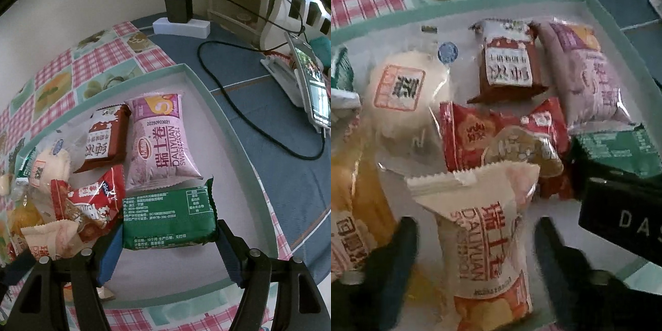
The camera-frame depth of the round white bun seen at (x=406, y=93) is 0.147 m.
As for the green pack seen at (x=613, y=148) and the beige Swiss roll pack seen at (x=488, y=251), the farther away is the green pack.
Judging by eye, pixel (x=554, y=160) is 0.160 m from the camera.
